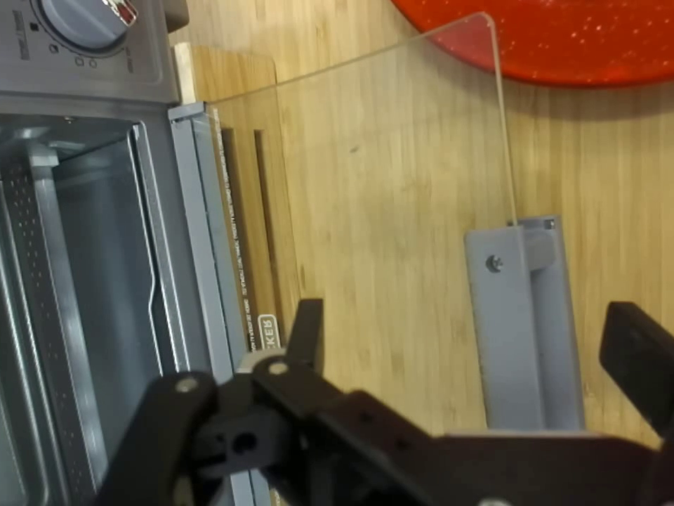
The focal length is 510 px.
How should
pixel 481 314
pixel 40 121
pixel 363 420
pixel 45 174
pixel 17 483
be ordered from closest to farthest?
pixel 363 420 → pixel 481 314 → pixel 40 121 → pixel 45 174 → pixel 17 483

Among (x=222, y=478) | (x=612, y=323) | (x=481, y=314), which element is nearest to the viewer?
(x=222, y=478)

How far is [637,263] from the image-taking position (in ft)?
0.721

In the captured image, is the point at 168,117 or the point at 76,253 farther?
the point at 76,253

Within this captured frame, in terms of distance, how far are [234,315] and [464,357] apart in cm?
12.7

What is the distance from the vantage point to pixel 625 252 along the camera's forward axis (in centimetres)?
22.2

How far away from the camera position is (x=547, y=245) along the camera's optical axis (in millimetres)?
214

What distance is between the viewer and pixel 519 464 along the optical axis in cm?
8.5

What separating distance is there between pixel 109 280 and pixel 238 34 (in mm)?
188

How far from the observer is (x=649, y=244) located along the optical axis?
21.6cm

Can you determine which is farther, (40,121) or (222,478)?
(40,121)

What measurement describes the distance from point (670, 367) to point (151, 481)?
0.385ft

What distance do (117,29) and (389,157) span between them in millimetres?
148

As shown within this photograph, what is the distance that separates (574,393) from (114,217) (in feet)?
0.964

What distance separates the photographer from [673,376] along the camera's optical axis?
0.120 m

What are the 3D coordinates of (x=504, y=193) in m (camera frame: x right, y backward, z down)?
(0.084, -0.254, -0.030)

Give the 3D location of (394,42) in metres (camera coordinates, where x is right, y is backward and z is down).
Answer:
(0.031, -0.279, -0.114)

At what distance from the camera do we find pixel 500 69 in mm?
218

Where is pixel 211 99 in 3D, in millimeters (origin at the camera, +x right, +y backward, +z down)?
(-69, -292, -85)

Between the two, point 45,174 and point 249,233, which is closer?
point 249,233

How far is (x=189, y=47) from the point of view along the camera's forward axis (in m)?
0.282

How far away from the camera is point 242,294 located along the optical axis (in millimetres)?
272

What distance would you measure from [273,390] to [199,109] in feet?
0.634
